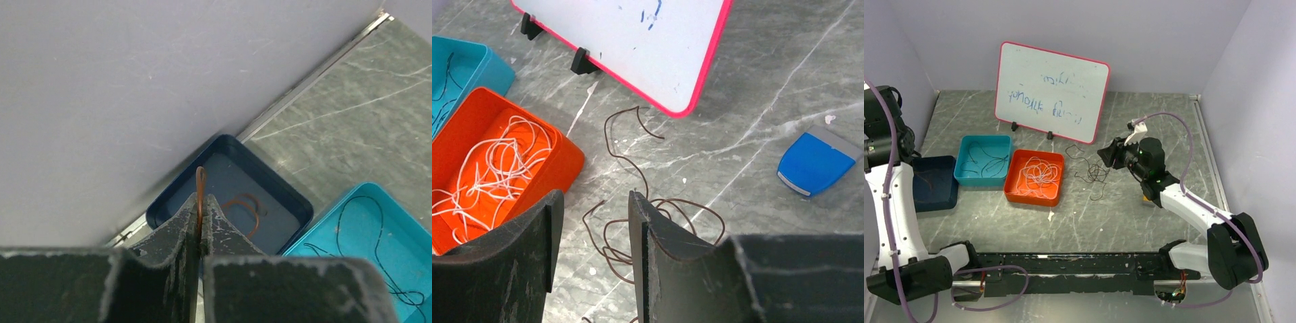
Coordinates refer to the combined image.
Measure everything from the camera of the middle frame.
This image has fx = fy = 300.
How much is the width of the blue block at pixel (817, 159)?
A) 4 cm
B) 2 cm
C) 6 cm
D) 1 cm
C) 6 cm

Of the orange tray at pixel (558, 166) and the blue block at pixel (817, 159), which lies nearer to the camera?
A) the blue block
B) the orange tray
A) the blue block

